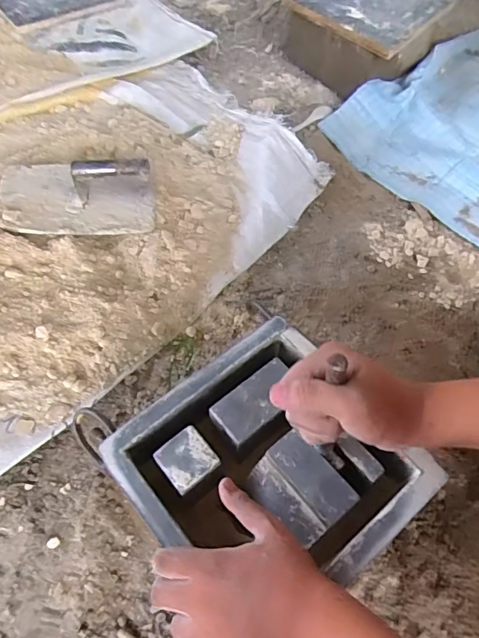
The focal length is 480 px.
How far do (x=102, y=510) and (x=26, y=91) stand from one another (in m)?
0.734

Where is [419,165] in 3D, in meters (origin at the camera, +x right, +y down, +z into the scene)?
(0.317, -0.271, 0.848)

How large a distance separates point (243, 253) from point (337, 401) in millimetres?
416

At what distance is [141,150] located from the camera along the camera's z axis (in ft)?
2.603

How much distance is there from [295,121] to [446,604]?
77.6 cm

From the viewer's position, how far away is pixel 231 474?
0.517 m

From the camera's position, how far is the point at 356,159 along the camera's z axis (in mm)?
864

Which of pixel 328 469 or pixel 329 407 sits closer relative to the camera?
pixel 329 407

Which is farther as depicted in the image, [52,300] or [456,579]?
[52,300]

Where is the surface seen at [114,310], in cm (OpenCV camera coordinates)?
(-16.6, -1.1, 64.0)

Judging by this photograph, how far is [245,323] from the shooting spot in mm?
667

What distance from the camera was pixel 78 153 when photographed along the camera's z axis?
2.625 ft

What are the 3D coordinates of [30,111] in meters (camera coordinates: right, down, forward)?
(-0.365, -0.362, 0.850)

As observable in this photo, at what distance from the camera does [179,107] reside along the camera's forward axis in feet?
2.914

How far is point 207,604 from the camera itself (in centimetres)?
37.4

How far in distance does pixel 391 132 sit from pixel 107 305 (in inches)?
23.68

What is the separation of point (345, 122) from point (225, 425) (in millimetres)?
653

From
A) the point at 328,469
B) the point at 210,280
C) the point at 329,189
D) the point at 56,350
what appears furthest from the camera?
the point at 329,189

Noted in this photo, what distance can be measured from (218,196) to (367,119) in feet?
1.100

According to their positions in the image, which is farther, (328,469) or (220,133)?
(220,133)

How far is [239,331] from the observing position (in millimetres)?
664

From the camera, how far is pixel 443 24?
1095 millimetres

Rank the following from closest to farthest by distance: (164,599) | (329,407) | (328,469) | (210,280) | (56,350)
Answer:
(329,407) → (164,599) → (328,469) → (56,350) → (210,280)
